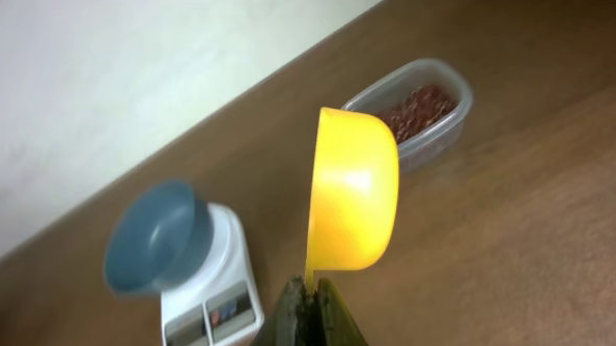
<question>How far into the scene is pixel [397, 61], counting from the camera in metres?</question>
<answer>0.562 meters</answer>
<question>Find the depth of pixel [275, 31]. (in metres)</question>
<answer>0.658 meters</answer>
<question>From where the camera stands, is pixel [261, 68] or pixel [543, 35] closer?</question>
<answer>Pixel [543, 35]</answer>
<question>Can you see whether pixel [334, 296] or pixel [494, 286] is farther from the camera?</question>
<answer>Pixel [494, 286]</answer>
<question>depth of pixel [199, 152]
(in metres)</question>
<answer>0.695 meters</answer>
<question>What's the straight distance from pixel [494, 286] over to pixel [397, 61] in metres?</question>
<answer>0.381 meters</answer>
